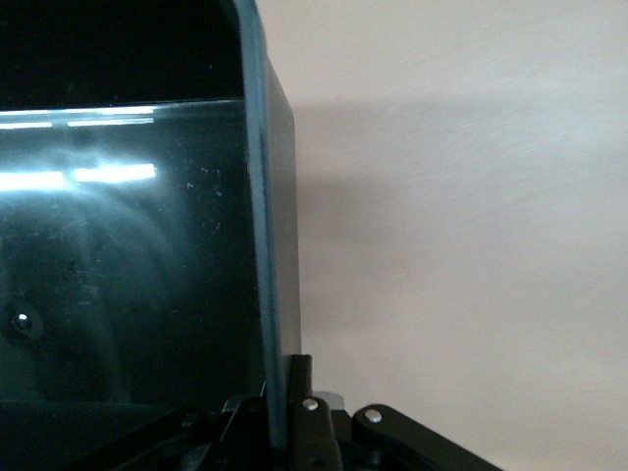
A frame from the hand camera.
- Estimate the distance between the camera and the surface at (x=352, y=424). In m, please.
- Looks like 0.113 m.
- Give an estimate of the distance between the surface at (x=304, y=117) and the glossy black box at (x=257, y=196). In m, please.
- Best guess: 0.185 m.
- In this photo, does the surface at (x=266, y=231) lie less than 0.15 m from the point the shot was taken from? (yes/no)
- yes
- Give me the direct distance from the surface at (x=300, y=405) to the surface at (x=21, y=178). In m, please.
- Around 0.205 m, point to point.
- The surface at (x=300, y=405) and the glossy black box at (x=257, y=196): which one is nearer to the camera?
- That would be the glossy black box at (x=257, y=196).
